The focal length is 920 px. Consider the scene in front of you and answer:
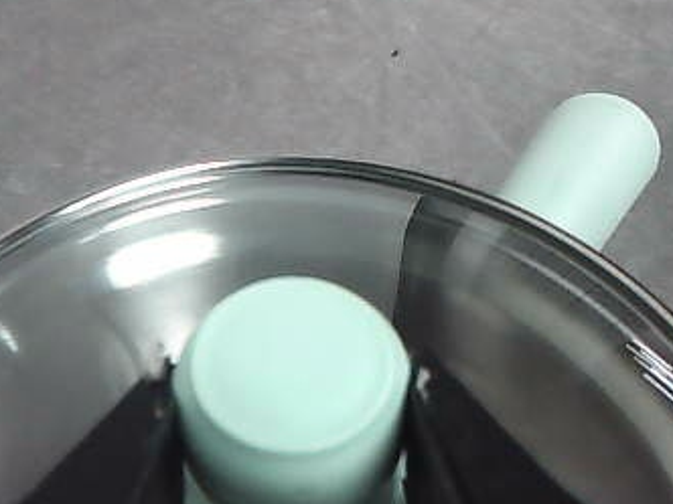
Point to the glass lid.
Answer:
(37, 369)

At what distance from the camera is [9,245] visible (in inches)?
7.11

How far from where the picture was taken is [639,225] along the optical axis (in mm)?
390

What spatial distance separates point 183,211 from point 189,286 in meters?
0.016

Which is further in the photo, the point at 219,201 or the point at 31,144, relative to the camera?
the point at 31,144

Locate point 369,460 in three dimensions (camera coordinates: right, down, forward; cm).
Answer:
(0.4, 2.4, 11.1)

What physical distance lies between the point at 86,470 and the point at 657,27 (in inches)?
17.86

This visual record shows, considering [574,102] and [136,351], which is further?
[574,102]

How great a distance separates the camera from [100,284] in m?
0.191

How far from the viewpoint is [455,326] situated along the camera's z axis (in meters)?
0.194

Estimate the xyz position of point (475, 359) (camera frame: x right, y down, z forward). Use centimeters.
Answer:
(2.8, 2.2, 19.1)

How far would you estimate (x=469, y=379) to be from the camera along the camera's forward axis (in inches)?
7.49

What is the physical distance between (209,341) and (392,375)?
23 mm

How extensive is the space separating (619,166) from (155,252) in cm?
12.3

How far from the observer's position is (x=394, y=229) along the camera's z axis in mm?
199

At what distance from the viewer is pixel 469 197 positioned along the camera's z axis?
0.196m

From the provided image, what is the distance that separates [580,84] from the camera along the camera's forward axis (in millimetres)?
448

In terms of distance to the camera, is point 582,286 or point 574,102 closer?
point 582,286
